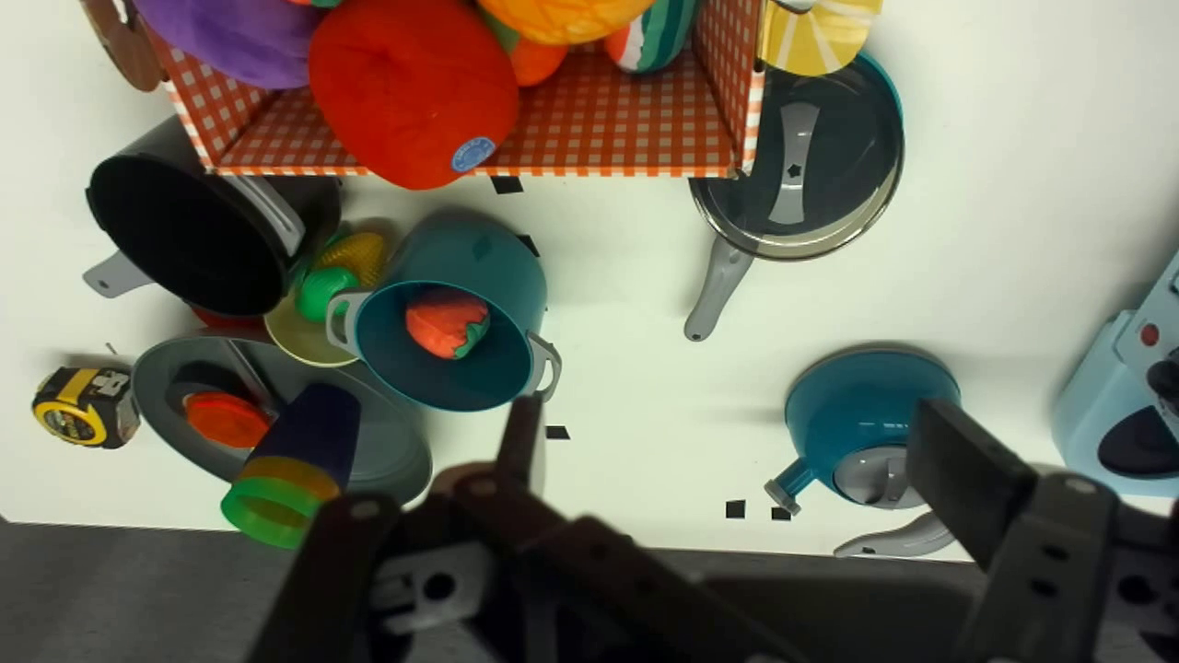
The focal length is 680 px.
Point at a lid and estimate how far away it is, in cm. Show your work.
Position in the image: (792, 210)
Edges: (747, 251), (877, 69)
Size in pixels = sqrt((877 - 747)^2 + (251 - 69)^2) = 224 px
Real size: about 11.8 cm
Distance = focal length * real size / size in pixels = 680 * 11.8 / 224 = 35.8 cm
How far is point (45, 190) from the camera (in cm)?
47.7
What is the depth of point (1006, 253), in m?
0.427
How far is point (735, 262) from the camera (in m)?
0.418
